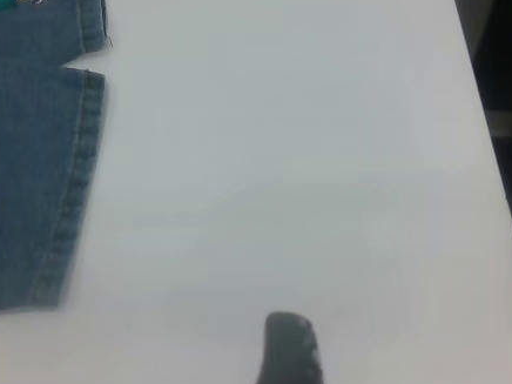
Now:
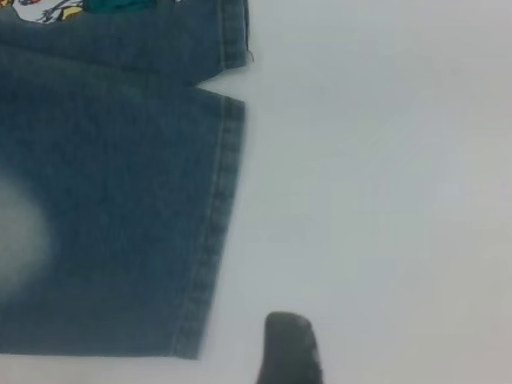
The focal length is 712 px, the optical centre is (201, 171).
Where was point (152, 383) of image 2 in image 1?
[9, 339]
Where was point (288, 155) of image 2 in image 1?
[148, 116]
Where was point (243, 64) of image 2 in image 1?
[102, 46]
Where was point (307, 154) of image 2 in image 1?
[166, 114]
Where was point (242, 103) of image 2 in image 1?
[101, 76]
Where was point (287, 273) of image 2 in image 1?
[152, 217]
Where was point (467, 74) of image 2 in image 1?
[308, 41]
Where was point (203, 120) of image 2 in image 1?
[63, 92]
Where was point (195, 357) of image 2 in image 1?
[57, 307]
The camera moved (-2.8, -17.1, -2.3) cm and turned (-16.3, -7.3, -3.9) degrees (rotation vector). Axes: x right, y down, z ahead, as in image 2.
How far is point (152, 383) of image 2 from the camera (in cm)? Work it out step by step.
Same point in image 1: (9, 339)
Lens distortion: small
Corrected for the turn = (9, 339) rotated by (16.3, 7.3, 3.9) degrees = (104, 122)
Disparity in y = 122 - 383 = -261 px
Pixels from centre = 122 - 171 = -49 px
Depth = (focal length × move down - pixels from centre × move ahead) / disparity = (712 × (-17.1) - (-49) × (-2.3)) / (-261) = (-12175.2 - 112.7) / (-261) = -12287.9 / (-261) = 47.1 cm
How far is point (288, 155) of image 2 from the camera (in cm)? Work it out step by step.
Same point in image 1: (148, 116)
Lens distortion: small
Corrected for the turn = (148, 116) rotated by (16.3, 7.3, 3.9) degrees = (250, -99)
Disparity in y = -99 - 155 = -254 px
Pixels from centre = -99 - 171 = -270 px
Depth = (focal length × move down - pixels from centre × move ahead) / disparity = (712 × (-17.1) - (-270) × (-2.3)) / (-254) = (-12175.2 - 621) / (-254) = -12796.2 / (-254) = 50.4 cm
